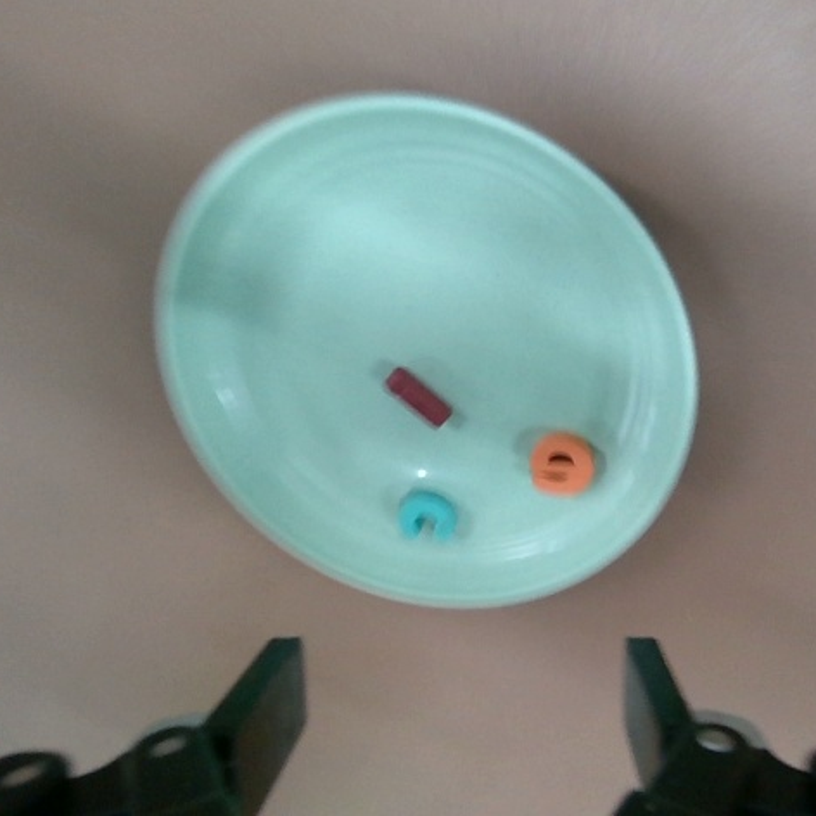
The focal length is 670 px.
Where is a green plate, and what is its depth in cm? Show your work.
Pixel: (372, 235)
Endpoints: (180, 210), (671, 490)
Size in the image = sqrt((671 - 180)**2 + (490 - 210)**2) = 565 px
Physical size ~ 20.3 cm
Depth = focal length * physical size / size in the image = 670 * 20.3 / 565 = 24.1 cm
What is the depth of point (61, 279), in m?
0.281
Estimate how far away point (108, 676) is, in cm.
39.6
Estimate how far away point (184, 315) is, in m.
0.250
